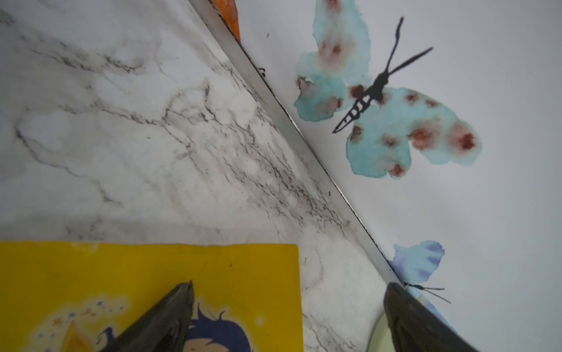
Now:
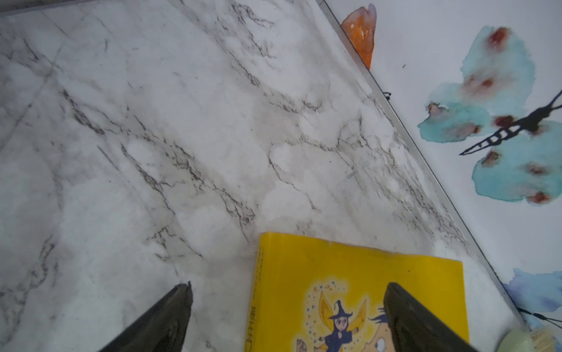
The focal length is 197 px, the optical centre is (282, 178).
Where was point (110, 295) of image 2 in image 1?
out of view
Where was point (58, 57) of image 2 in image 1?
out of view
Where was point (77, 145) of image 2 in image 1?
out of view
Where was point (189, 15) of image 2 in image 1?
out of view
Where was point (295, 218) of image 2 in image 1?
[64, 216]
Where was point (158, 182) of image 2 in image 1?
out of view
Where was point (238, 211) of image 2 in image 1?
out of view
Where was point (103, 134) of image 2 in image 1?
out of view
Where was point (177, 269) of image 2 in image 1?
out of view
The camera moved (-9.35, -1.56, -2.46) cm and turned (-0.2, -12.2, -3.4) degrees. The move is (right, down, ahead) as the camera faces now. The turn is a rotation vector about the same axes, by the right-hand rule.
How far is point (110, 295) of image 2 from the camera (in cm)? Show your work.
Same point in image 1: out of view, so can't triangulate
Depth by eye ≈ 9.8 cm
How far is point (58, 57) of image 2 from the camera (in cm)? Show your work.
Same point in image 1: out of view, so can't triangulate
Depth by eye ≈ 11.1 cm
